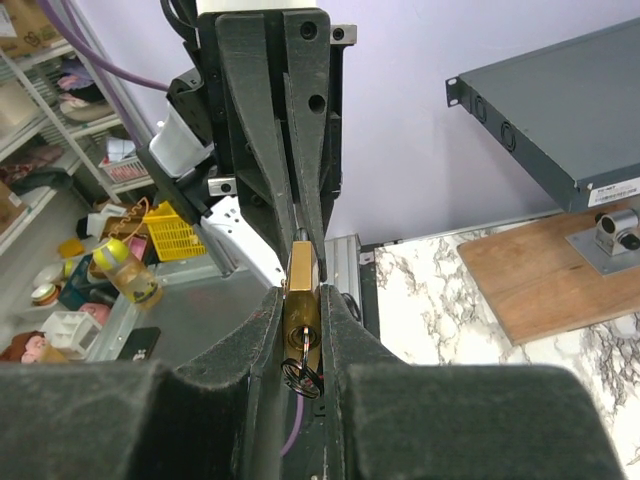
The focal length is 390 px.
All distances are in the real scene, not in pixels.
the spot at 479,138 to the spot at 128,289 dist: 762mm
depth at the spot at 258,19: 174mm
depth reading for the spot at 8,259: 2205mm
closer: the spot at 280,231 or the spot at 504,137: the spot at 280,231
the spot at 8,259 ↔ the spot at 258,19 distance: 2693mm
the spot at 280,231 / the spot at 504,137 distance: 389mm
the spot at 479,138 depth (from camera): 689mm
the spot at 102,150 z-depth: 2316mm
